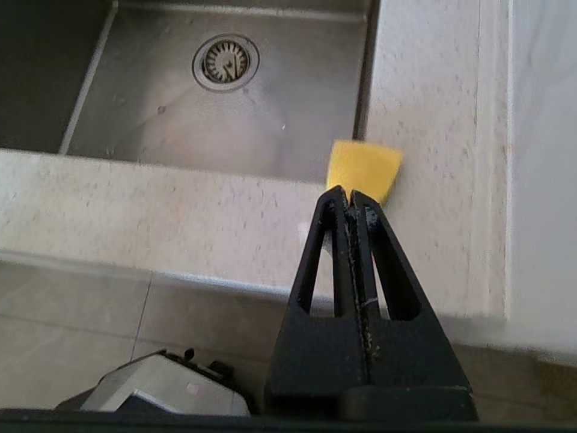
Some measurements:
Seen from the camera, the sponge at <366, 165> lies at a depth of 13.7 in.
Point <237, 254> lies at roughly 13.8 in from the camera.
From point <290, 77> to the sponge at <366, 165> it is 13.4 in.
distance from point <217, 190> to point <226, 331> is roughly 35.0 in
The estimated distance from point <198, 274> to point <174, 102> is 15.1 in.
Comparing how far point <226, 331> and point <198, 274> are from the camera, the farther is point <226, 331>.
